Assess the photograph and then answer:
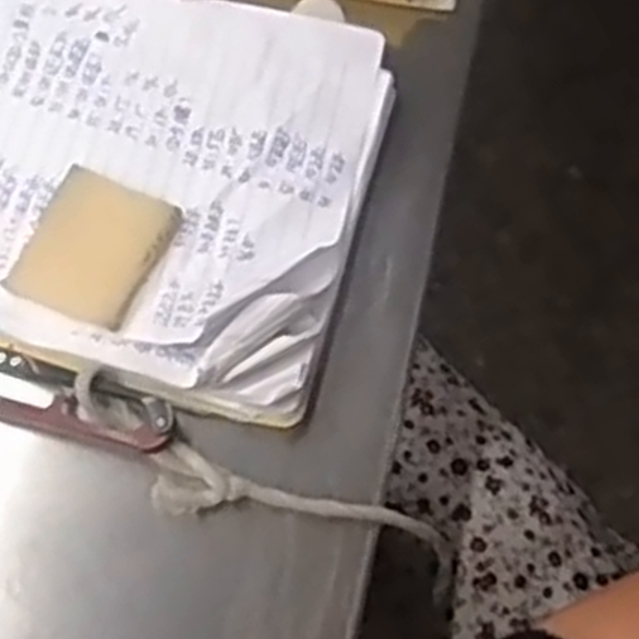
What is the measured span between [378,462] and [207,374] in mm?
69

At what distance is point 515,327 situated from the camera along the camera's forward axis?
3.835 ft

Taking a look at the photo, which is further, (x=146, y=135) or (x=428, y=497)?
(x=428, y=497)

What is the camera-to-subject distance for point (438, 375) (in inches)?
20.41

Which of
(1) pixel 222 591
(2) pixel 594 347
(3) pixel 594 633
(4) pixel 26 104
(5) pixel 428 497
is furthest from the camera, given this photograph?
(2) pixel 594 347

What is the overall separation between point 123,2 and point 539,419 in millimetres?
794

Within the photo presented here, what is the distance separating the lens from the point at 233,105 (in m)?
0.423

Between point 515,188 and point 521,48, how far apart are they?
0.162 meters

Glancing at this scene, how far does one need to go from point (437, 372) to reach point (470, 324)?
64.6cm

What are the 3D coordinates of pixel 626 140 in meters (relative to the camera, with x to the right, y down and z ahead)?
(0.352, -0.206, 1.248)

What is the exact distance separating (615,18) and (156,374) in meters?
1.053

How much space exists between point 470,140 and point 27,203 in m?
0.849

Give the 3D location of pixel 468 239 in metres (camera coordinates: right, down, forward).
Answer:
(0.161, -0.087, 1.182)

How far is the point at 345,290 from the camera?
0.412 m

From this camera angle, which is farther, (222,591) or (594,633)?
(222,591)

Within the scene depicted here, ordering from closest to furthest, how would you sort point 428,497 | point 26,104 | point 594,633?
point 594,633
point 26,104
point 428,497

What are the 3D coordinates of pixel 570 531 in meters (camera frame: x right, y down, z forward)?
(0.110, 0.092, 0.490)

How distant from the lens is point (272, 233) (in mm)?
406

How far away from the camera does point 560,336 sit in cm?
117.6

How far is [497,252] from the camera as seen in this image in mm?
1188

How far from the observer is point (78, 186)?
40.3cm

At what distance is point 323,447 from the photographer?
0.396 m

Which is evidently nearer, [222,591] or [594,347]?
[222,591]
